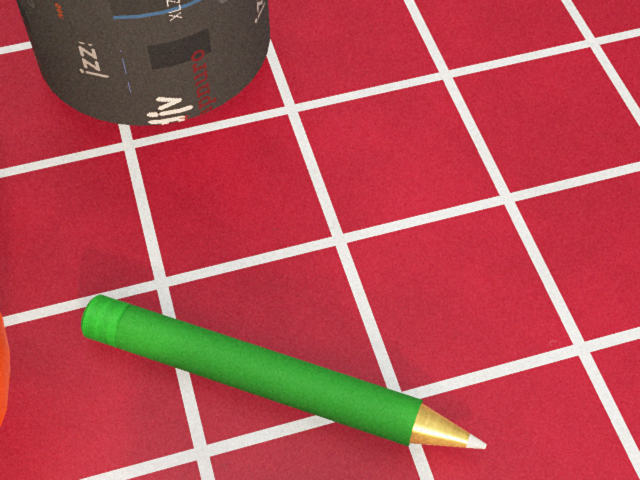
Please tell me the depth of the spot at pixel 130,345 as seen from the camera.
25.3 cm
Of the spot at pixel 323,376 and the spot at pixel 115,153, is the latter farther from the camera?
yes
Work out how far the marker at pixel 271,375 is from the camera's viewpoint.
24.4 cm
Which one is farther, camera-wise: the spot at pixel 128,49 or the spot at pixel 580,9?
the spot at pixel 580,9
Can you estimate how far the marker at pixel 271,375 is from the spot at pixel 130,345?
3.8 cm
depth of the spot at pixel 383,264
27.6 cm
